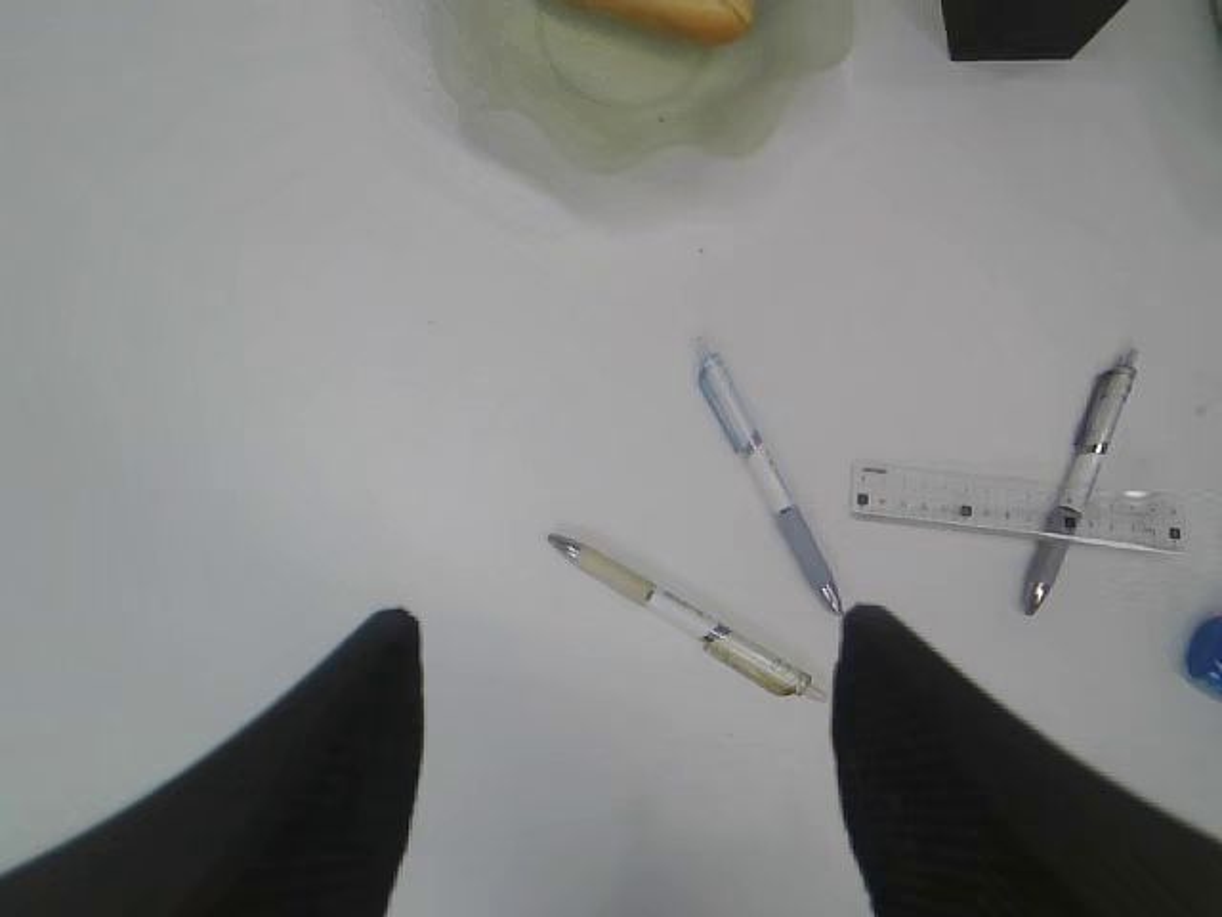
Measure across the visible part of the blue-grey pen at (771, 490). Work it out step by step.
Real span ~ 14.8 cm
Edge pixels: (695, 344), (835, 612)
Apparent span = sqrt((835 - 695)**2 + (612 - 344)**2) = 302 px
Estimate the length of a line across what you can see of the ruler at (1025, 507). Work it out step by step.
Real span ~ 17.2 cm
Edge pixels: (852, 489), (1184, 525)
Apparent span = sqrt((1184 - 852)**2 + (525 - 489)**2) = 334 px
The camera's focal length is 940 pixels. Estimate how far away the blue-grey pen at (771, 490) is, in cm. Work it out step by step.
Distance = focal length * real span / apparent span = 940 * 14.8 / 302 = 46.1 cm
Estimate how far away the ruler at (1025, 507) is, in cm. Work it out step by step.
Distance = focal length * real span / apparent span = 940 * 17.2 / 334 = 48.4 cm
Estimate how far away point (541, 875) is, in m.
0.428
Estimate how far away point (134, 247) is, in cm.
45.9
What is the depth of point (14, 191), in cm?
45.9
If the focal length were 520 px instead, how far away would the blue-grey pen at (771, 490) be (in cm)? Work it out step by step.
Distance = focal length * real span / apparent span = 520 * 14.8 / 302 = 25.5 cm
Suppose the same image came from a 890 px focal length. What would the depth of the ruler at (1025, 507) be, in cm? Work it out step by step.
Distance = focal length * real span / apparent span = 890 * 17.2 / 334 = 45.8 cm
